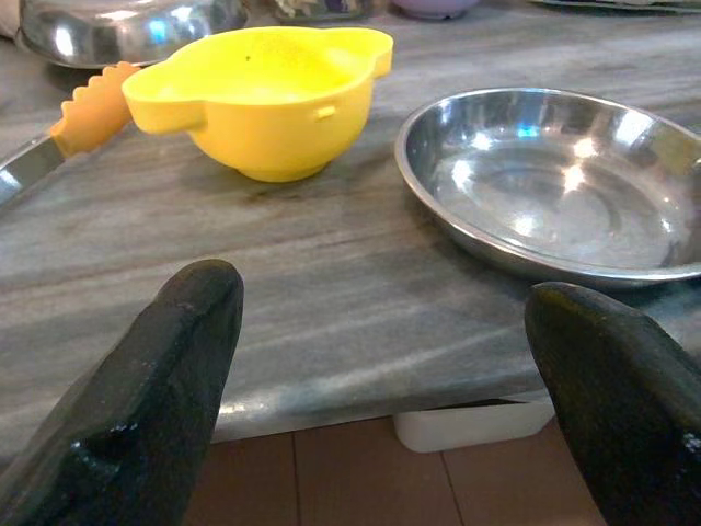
What's the camera's distance to pixel (x=311, y=221), in mm?
214 millimeters
What's the z-distance of pixel (x=232, y=279) from the camera, in mm?
91 millimeters
What distance is there between pixel (x=438, y=236) and pixel (x=657, y=157), in mm?
121 millimeters
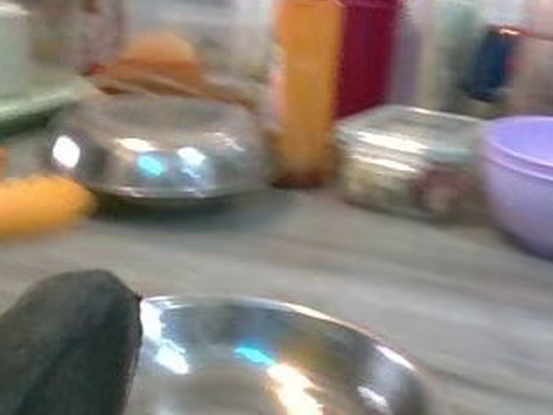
What's the camera's distance to pixel (x=279, y=187), in mm?
581 millimeters
What's the z-distance of pixel (x=410, y=93) from the camera, in mm?
781 millimeters
What distance is there between pixel (x=279, y=187) and pixel (x=238, y=277), in mm?
189 millimeters
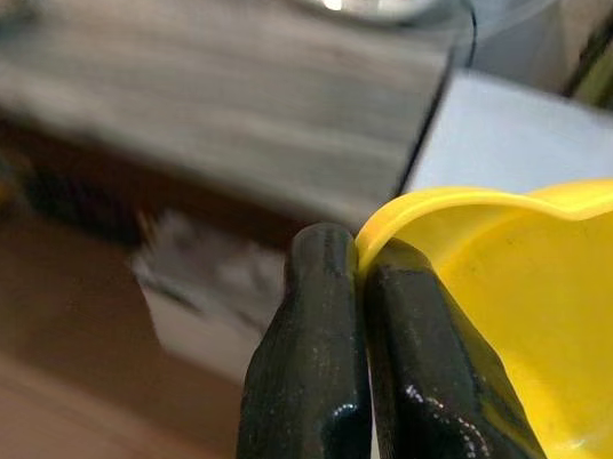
What's the camera's distance to pixel (x=353, y=243), in mm?
93 millimeters
What's the z-distance of pixel (x=587, y=246) from the camera, in mm?
125 millimeters
What distance is there between pixel (x=54, y=15) and pixel (x=219, y=114), in mm?
244 millimeters
